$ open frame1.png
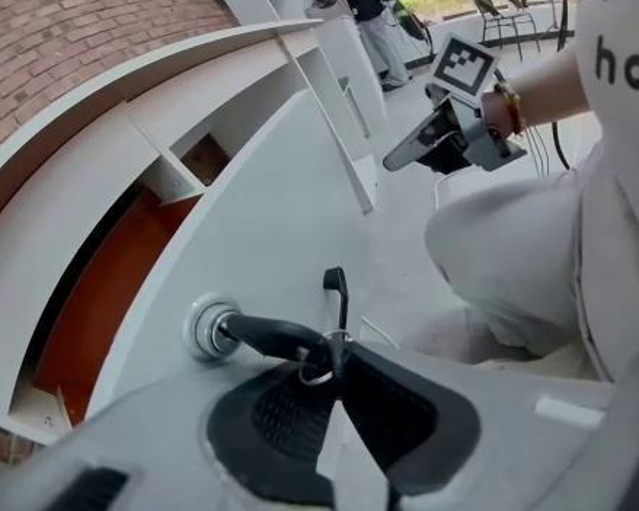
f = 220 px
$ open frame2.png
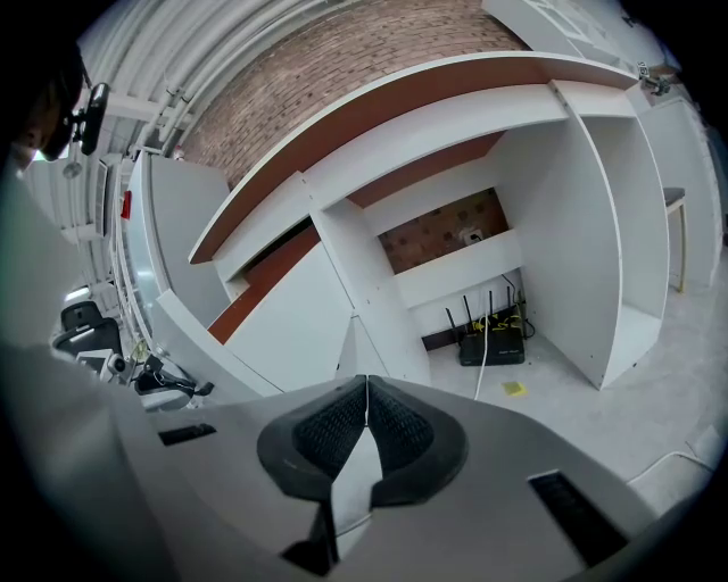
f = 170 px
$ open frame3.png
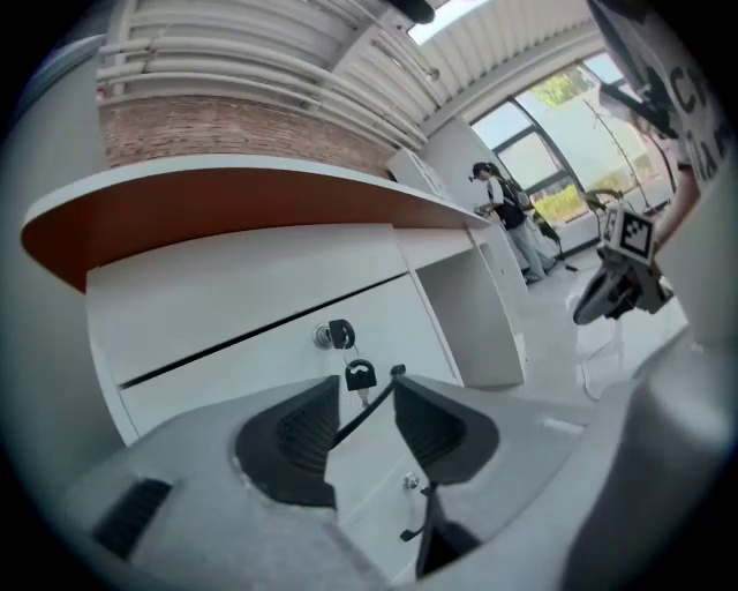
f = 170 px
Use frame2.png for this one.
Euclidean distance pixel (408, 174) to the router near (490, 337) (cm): 70
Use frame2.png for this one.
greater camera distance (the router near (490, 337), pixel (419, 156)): router near (490, 337)
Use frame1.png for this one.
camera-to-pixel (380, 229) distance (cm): 83
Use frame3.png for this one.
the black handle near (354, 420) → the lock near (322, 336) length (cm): 7
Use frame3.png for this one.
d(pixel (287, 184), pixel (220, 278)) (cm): 8
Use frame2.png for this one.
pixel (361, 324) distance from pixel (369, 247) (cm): 26
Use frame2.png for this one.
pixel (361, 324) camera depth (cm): 30
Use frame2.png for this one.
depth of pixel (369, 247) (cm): 49
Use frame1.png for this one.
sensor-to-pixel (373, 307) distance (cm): 67
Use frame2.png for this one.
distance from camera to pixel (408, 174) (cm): 47
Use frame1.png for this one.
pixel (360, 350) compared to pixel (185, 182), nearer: pixel (360, 350)
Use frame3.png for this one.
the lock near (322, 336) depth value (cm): 13
